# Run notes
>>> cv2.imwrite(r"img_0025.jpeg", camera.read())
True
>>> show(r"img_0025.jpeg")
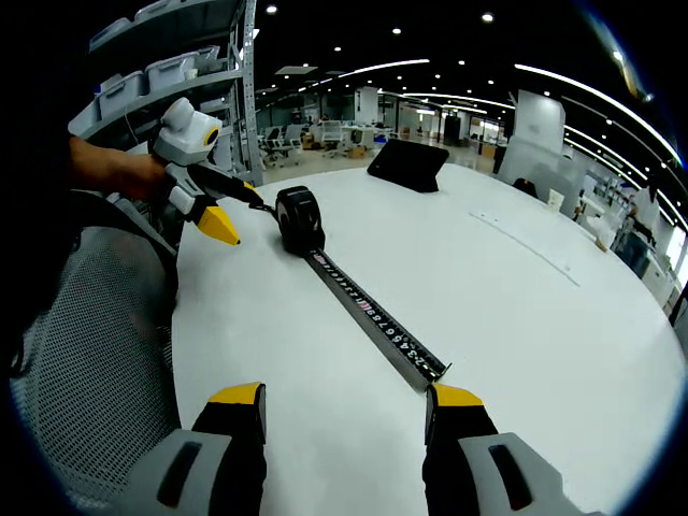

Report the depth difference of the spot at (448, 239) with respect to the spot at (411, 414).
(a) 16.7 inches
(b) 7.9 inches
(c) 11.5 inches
(b)

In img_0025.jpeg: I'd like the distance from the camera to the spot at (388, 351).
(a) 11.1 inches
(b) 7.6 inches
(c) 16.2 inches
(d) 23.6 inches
(b)

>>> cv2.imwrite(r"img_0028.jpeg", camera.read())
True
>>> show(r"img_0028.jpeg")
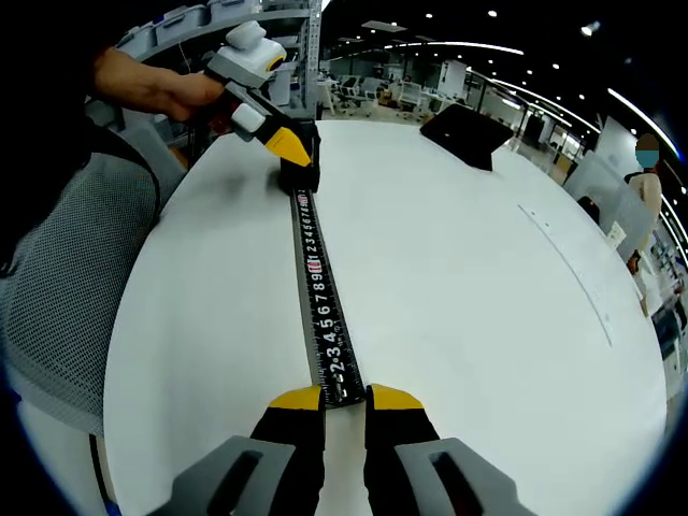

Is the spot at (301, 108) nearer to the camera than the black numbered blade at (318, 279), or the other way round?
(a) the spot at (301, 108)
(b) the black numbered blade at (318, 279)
(b)

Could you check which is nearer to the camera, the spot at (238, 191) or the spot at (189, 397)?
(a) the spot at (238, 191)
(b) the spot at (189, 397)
(b)

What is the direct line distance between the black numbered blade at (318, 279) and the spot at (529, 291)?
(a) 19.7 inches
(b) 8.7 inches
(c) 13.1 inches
(b)

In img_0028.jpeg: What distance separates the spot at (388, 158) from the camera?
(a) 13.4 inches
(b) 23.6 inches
(a)

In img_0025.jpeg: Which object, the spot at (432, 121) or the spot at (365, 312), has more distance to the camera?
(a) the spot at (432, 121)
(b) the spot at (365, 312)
(a)

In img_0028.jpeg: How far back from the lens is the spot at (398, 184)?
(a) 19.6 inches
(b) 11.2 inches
(b)

